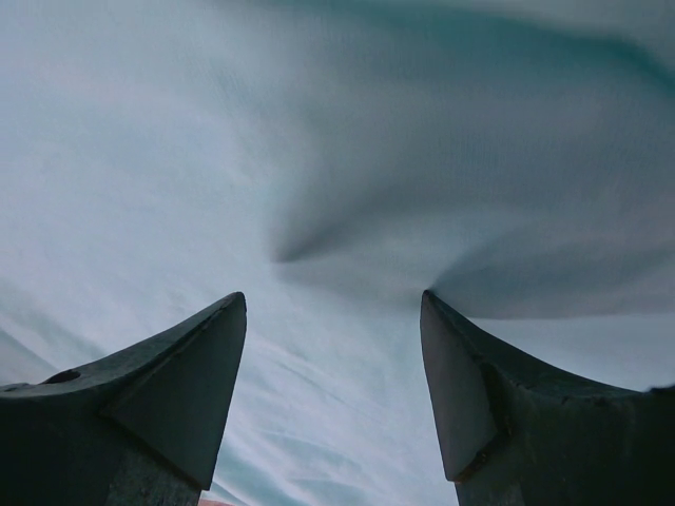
distance from camera to point (309, 78)	10.9 cm
point (174, 444) or point (322, 468) in front	Point (174, 444)
point (57, 474) depth estimate	5.8 cm
point (442, 329) camera range	11.2 cm
